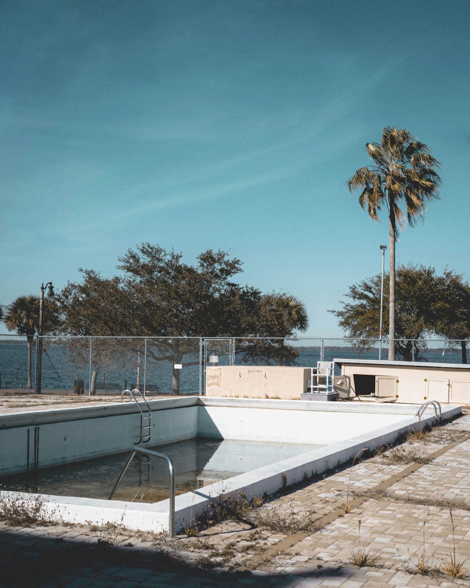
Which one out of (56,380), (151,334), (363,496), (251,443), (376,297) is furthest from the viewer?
(56,380)

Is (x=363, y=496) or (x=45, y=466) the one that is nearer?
(x=363, y=496)

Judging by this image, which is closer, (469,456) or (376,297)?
(469,456)

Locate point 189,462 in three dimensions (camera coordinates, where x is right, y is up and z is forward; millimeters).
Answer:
(-1114, -4138, 14836)

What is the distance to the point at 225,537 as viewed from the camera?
18.1 feet

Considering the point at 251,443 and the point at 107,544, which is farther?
the point at 251,443

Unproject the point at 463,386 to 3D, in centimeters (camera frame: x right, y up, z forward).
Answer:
(735, -297, 1941)

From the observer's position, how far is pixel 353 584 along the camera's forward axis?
14.3 ft

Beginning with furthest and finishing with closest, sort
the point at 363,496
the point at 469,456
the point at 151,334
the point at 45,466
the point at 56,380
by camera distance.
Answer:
the point at 56,380
the point at 151,334
the point at 45,466
the point at 469,456
the point at 363,496

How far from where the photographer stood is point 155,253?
3259 centimetres

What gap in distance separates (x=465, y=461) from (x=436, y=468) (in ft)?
2.84

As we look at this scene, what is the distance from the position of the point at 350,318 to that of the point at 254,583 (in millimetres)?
39520

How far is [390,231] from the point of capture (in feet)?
79.7

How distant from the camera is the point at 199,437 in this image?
18.8 meters

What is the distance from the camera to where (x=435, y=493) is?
23.9 ft

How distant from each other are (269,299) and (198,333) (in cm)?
445

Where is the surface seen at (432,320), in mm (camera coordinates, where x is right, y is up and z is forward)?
(13261, -1750, 40531)

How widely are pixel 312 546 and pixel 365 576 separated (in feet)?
2.65

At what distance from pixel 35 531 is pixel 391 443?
7.22 m

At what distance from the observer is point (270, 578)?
14.7 feet

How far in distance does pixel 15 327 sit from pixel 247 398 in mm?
31401

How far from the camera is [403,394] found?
20.0m

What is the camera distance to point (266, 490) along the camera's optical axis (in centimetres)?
705
